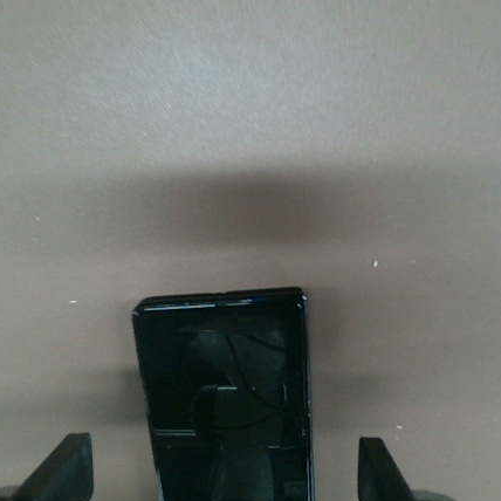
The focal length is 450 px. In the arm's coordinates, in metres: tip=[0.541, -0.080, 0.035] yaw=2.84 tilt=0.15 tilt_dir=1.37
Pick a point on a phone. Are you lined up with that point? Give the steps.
Phone: pixel (224, 356)
Where the gripper would land: (231, 408)
Offset right in the image ≈ -0.002 m
Offset up in the image ≈ 0.023 m
Image right, in the arm's axes = (cos(yaw), sin(yaw)) = (cos(2.84), sin(2.84)) = (-0.955, 0.297)
Image up, in the arm's axes = (-sin(yaw), cos(yaw)) = (-0.297, -0.955)
Move = offset right × image right + offset up × image up = -0.002 × (-0.955, 0.297) + 0.023 × (-0.297, -0.955) = (-0.005, -0.023) m
New position = tip + move = (0.541, -0.080) + (-0.005, -0.023) = (0.536, -0.103) m
Length of the move = √((-0.005)² + (-0.023)²) = 0.024 m
Lined up (within 0.02 m)? 0.024 ≥ 0.02, so no
